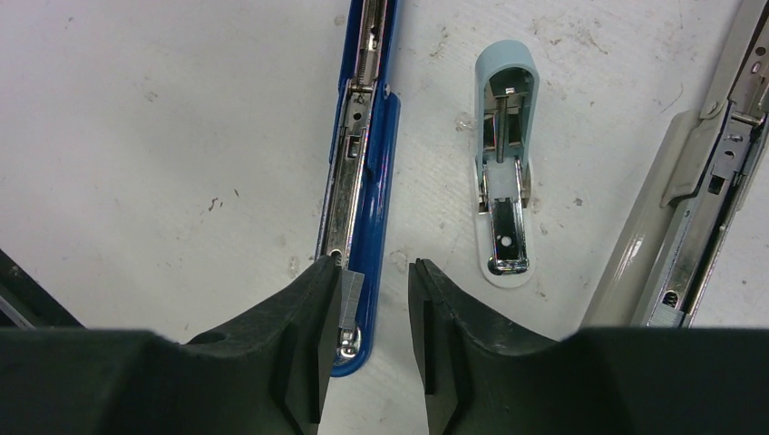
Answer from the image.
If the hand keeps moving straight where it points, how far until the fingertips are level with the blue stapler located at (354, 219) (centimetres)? approximately 3.8 centimetres
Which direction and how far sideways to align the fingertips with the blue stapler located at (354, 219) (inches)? left: 0.4 inches
